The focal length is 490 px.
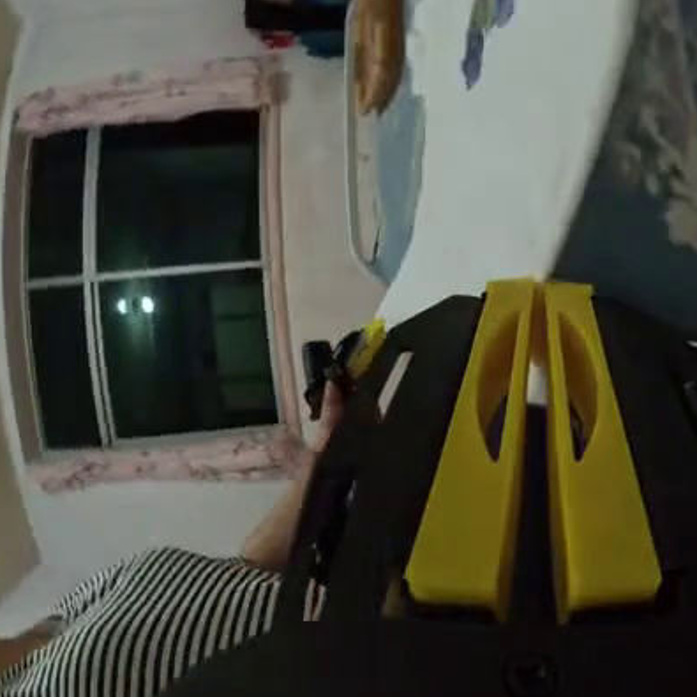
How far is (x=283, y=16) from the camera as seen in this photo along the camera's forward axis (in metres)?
3.367

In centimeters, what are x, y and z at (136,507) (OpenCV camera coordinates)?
(-188.3, 133.5, 415.9)

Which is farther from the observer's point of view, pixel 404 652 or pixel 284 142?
pixel 284 142

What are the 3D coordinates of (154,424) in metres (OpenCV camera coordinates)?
(-1.796, 0.687, 4.524)

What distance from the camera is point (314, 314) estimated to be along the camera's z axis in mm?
4150

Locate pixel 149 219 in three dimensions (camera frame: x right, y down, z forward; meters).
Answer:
(-1.825, -1.065, 4.313)

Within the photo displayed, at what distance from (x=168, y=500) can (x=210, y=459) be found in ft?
1.763

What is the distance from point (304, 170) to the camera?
4.007 meters

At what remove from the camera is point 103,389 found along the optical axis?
4.458 m

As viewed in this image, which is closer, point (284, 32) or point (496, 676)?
point (496, 676)

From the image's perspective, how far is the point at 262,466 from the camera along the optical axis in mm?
4205

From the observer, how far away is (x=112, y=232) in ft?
14.138

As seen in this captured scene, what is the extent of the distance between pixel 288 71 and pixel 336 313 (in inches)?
82.23

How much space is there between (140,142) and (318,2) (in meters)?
2.016

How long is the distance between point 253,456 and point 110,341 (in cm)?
164.6

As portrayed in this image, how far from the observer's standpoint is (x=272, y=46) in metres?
3.808

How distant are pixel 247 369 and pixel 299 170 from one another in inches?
68.93

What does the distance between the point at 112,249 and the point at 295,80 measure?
85.21 inches

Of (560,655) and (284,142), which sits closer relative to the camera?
(560,655)

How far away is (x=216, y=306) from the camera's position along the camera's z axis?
4.432 meters

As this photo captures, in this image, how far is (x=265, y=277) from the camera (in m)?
4.338
